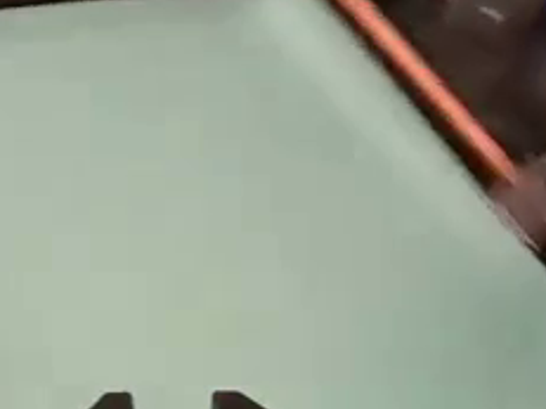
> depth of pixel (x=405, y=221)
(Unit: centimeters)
61.7 centimeters from the camera.
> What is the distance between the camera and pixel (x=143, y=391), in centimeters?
I'd estimate 34.8 centimeters.
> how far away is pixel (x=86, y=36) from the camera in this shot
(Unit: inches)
Its depth is about 19.3 inches.
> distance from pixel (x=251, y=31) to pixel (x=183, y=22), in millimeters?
Around 78 millimeters, point to point.
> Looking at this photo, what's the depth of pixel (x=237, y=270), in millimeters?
Estimated at 450 millimeters.
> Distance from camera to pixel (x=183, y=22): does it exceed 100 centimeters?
No.
